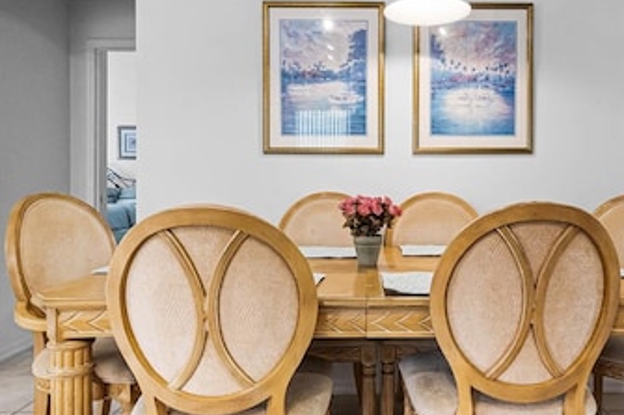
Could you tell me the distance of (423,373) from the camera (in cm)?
181

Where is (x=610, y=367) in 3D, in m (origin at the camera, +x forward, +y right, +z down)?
(2.05, 1.08, 0.58)

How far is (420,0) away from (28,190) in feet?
10.2

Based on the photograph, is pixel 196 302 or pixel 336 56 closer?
pixel 196 302

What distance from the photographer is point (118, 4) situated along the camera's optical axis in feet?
15.1

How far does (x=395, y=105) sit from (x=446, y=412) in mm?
1855

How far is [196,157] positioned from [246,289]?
1850 millimetres

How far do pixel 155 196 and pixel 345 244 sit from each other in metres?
1.05

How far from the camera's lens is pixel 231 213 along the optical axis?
1.40 m

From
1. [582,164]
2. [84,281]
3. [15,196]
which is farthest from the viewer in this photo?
[15,196]

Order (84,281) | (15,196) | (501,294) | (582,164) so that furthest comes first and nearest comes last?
(15,196)
(582,164)
(84,281)
(501,294)

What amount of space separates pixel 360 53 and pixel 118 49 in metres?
2.37

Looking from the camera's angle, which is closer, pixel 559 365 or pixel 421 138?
pixel 559 365

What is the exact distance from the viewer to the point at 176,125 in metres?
3.19

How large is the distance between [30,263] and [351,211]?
117cm

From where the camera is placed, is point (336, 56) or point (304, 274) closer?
point (304, 274)

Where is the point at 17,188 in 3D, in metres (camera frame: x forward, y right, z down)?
(4.08, -1.86, -0.13)

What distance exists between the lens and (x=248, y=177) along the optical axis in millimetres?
3190

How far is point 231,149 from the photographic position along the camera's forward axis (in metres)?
3.18

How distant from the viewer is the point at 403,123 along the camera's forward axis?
10.1 feet

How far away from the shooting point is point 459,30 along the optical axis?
3.01 metres

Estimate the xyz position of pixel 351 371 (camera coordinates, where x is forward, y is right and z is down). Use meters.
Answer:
(3.22, 0.22, 0.88)

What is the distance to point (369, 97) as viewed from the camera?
10.1ft
